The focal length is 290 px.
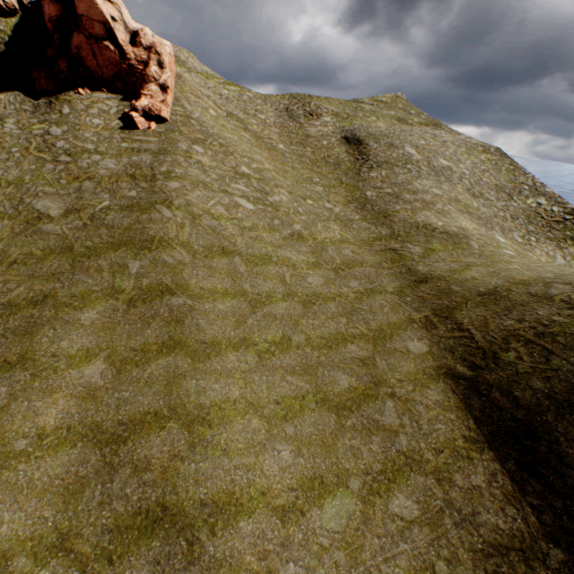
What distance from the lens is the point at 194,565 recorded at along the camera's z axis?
864 centimetres

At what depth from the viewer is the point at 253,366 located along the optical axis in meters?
13.2

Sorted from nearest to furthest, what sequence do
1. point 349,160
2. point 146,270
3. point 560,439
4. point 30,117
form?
point 560,439 < point 146,270 < point 30,117 < point 349,160

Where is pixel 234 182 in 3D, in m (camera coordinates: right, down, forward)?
(-4.10, -8.17, 22.44)

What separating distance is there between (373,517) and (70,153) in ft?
88.8

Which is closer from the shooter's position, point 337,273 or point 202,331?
point 202,331

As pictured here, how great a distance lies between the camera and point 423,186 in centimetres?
2942

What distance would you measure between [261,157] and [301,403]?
23.6 meters

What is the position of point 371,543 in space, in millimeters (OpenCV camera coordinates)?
(2893, 8741, 9797)

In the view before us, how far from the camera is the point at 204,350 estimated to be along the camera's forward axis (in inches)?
520

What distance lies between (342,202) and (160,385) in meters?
22.2

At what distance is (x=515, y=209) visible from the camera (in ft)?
111

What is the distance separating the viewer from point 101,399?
11.4m

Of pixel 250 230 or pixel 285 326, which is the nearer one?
pixel 285 326

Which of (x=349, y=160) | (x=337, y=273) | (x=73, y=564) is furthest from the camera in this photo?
(x=349, y=160)

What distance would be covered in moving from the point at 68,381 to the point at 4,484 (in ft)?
11.3

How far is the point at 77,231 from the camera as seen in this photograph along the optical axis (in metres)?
16.3

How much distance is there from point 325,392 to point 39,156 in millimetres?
23920

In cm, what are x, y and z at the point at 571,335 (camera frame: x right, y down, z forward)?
(1241, 213, 1251)

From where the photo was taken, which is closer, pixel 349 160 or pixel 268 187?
pixel 268 187

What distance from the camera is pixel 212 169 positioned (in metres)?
22.2

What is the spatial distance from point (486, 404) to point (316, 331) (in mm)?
8040

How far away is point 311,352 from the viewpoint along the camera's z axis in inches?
568
